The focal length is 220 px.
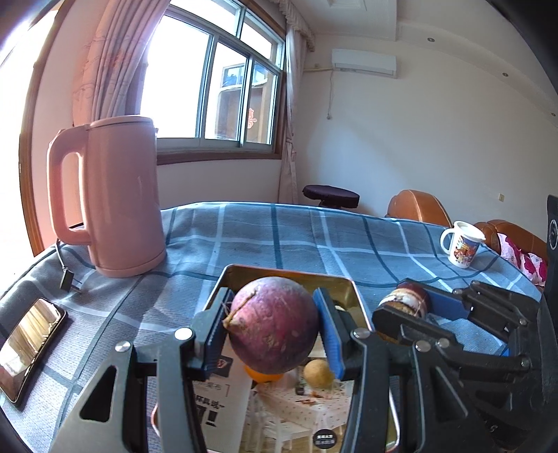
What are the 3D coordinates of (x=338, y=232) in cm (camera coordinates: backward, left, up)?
(-41.7, -13.3, 1.1)

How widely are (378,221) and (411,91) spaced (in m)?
2.442

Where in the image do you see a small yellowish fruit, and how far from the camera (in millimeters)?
(317, 373), 142 millimeters

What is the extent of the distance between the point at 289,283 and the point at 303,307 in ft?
0.047

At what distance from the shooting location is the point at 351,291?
0.225 meters

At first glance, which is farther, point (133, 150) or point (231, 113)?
point (231, 113)

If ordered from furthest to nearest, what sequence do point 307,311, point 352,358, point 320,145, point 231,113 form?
1. point 320,145
2. point 231,113
3. point 307,311
4. point 352,358

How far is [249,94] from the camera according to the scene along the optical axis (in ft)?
5.086

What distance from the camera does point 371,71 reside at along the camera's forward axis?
172.7 cm

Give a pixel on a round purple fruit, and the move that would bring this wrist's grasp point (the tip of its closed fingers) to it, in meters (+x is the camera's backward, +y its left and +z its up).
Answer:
(273, 324), offset (0.047, -0.001, -0.001)

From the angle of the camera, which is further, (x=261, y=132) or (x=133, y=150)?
(x=261, y=132)

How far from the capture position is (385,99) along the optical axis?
1817mm

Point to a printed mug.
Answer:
(462, 243)

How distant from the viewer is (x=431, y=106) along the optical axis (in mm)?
1568

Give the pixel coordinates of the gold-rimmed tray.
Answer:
(289,274)

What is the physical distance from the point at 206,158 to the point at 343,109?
5.853ft

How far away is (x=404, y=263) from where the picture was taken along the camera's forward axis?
377mm

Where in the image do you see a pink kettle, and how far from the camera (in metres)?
(111,195), 0.223 metres

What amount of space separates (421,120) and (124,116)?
2.698m

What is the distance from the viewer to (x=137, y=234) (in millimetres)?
265

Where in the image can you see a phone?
(27, 344)

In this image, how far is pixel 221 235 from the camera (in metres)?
0.375

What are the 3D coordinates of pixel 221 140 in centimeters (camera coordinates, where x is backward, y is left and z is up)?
(-148.0, 39.5, 75.4)
